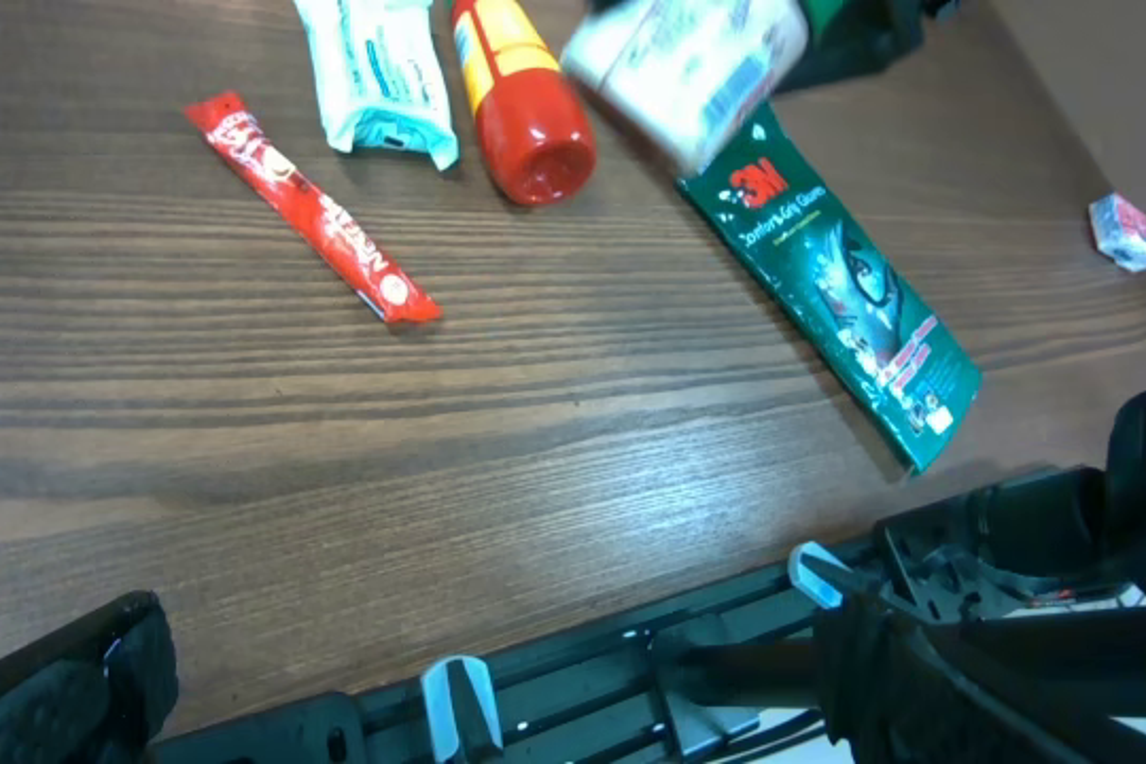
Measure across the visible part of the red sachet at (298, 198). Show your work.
Actual span ≈ 14.8 cm
Opposite edges: (206, 101), (415, 321)
Span in pixels = √((415 - 206)² + (321 - 101)²) = 303 px
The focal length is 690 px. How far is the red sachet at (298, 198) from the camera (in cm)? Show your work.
Distance = focal length · actual span / span in pixels = 690 · 14.8 / 303 = 33.7 cm
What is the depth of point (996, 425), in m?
0.503
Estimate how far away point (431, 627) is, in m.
0.292
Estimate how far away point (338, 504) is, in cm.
29.7
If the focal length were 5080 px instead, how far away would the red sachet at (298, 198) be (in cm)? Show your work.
Distance = focal length · actual span / span in pixels = 5080 · 14.8 / 303 = 248.1 cm
